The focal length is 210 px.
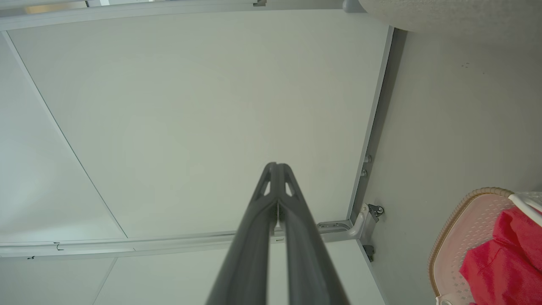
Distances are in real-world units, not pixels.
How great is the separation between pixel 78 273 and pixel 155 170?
58.3 cm

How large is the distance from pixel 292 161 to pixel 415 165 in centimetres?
43.6

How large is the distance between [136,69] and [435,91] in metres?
0.91

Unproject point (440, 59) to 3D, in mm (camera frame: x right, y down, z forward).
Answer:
(463, -253, 547)

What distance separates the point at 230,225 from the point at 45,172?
818 millimetres

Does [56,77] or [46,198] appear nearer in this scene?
[56,77]

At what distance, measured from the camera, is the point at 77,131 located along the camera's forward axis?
0.74 m

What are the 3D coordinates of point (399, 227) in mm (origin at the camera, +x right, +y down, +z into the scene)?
(492, 290, 776)

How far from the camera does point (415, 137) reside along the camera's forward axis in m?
0.67

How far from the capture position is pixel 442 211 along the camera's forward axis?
578 millimetres

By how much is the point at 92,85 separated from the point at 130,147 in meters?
0.24

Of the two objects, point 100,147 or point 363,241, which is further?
point 363,241

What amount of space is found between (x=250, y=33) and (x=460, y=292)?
83.6cm

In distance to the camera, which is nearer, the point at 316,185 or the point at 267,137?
the point at 267,137

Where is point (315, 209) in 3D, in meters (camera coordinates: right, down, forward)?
(0.226, 0.288, 1.036)

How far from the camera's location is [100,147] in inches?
30.69

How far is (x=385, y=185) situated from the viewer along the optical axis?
856 millimetres

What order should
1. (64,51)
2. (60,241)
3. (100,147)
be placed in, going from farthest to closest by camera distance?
(60,241) > (100,147) > (64,51)

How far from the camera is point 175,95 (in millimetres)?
711

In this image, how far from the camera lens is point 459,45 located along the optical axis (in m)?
0.48

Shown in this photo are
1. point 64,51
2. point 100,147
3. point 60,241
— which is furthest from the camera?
point 60,241

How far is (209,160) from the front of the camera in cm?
85.1

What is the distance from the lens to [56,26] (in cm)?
57.8
